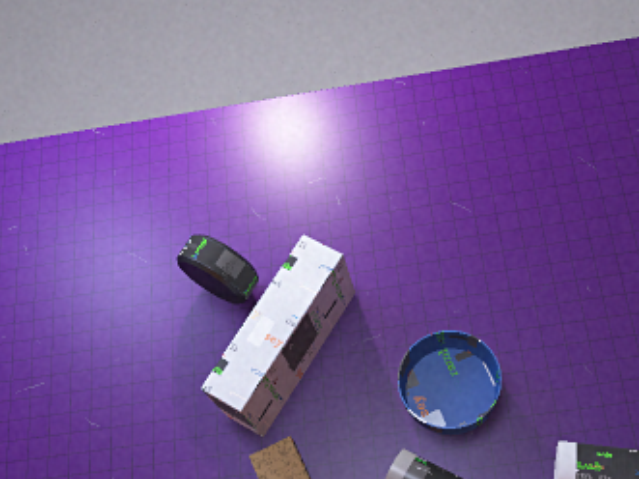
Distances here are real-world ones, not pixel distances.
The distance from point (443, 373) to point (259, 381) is 19.3 centimetres.
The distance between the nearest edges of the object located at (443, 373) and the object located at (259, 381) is 9.2 centimetres.
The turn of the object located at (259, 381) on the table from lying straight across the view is 58°.
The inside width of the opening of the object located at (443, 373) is 9.7 centimetres.
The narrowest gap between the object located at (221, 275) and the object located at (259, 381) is 3.9 centimetres.
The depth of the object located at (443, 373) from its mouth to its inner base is 3.8 centimetres.
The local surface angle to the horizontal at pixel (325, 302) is 89°.
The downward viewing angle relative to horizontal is 61°.
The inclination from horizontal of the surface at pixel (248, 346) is 0°.
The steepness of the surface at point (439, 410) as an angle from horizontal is 0°.
